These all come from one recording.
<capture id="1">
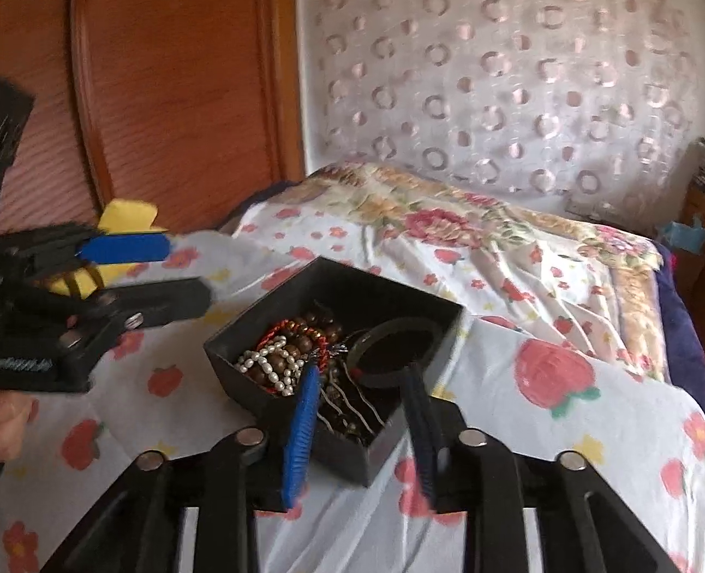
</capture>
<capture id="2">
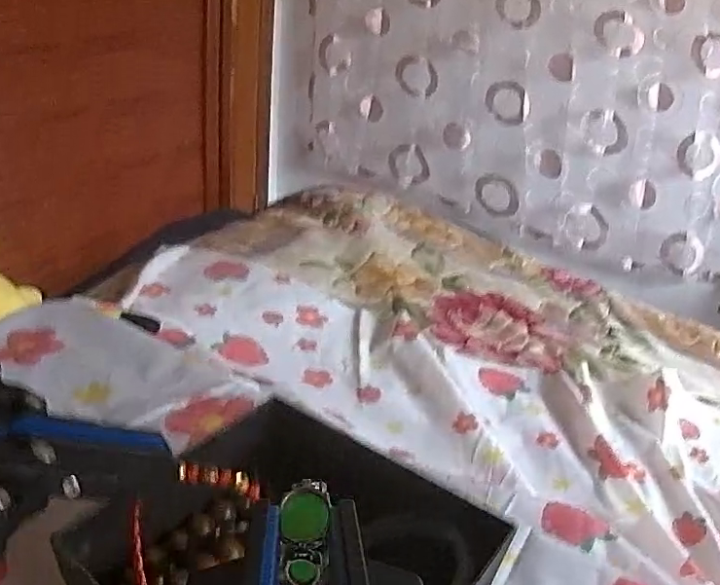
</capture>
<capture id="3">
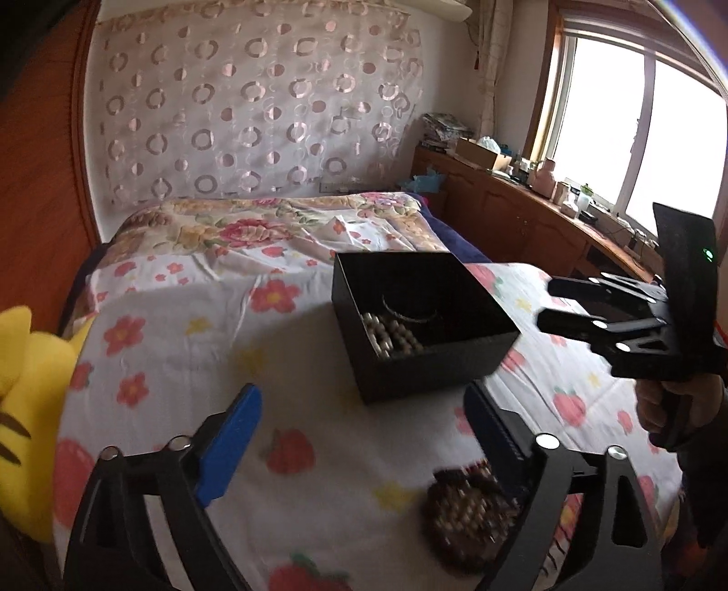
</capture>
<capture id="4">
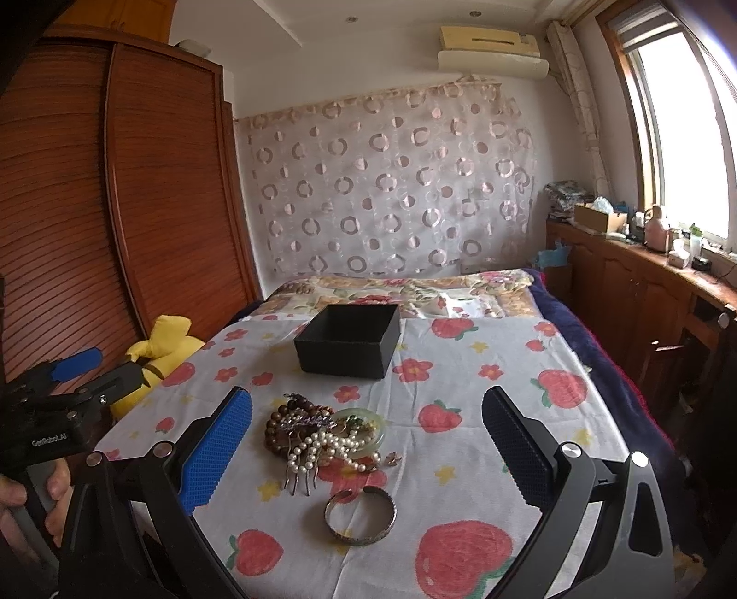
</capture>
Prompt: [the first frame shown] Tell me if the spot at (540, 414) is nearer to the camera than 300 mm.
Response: Yes

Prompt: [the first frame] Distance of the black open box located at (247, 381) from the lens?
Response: Approximately 181 mm.

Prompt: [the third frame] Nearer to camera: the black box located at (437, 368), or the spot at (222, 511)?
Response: Pretty sure it's the spot at (222, 511).

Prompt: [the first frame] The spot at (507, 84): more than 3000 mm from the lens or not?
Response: No

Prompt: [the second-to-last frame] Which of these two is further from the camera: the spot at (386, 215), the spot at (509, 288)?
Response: The spot at (386, 215), by depth.

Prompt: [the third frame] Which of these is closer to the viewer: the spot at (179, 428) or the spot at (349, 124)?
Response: That's the spot at (179, 428).

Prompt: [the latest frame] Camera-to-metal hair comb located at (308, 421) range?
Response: The metal hair comb located at (308, 421) sits about 287 mm away.

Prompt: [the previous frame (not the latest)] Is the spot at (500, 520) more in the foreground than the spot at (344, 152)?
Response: Yes

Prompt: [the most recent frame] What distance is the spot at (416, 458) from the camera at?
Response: 251 mm or so.

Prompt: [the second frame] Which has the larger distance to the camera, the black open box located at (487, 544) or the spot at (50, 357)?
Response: My answer is the spot at (50, 357).

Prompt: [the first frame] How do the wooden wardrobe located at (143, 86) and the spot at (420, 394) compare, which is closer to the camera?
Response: The spot at (420, 394).

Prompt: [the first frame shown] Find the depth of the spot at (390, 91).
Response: I'd estimate 1749 mm.

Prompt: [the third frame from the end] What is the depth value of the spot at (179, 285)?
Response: It's about 947 mm away.

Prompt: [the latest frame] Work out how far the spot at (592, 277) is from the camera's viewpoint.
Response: The depth is 1322 mm.

